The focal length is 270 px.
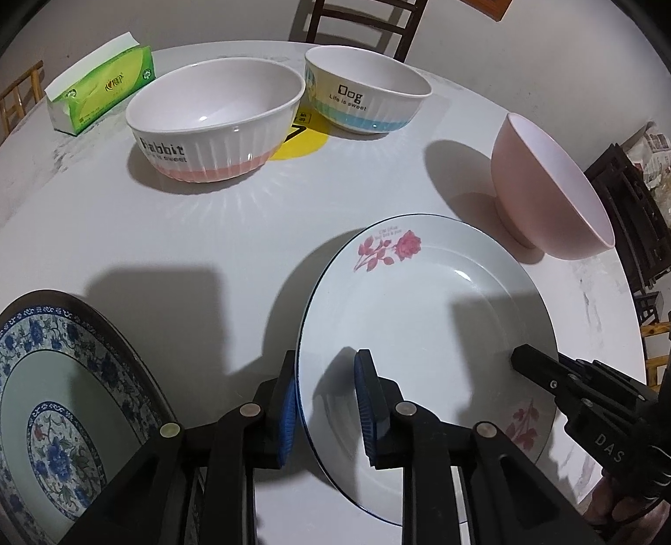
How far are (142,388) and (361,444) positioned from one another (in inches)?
3.90

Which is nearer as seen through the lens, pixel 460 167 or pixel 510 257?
pixel 510 257

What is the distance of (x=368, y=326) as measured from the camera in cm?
13.7

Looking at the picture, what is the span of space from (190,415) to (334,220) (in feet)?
0.457

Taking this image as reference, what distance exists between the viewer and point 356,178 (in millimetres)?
193

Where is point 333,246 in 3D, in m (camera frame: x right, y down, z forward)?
(-0.001, -0.016, 0.161)

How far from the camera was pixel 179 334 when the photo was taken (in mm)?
117

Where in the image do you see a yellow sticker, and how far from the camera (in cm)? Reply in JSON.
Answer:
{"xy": [299, 141], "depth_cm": 20.1}

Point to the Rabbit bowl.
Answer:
(217, 123)

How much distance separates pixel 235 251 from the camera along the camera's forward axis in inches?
5.70

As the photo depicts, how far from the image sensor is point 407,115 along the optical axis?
0.189 meters

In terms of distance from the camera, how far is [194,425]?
0.099 meters

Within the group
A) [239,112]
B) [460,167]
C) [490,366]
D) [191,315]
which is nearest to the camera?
[191,315]

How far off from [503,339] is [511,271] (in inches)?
1.84

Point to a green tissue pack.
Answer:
[103, 89]

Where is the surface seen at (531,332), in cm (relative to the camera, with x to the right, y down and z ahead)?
(13.6, 3.8, 14.6)

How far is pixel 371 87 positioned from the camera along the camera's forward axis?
0.156 meters

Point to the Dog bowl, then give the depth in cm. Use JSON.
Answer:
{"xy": [366, 97], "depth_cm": 16.5}

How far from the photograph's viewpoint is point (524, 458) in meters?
0.047

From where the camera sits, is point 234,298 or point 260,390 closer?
point 260,390

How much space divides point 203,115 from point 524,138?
292 mm
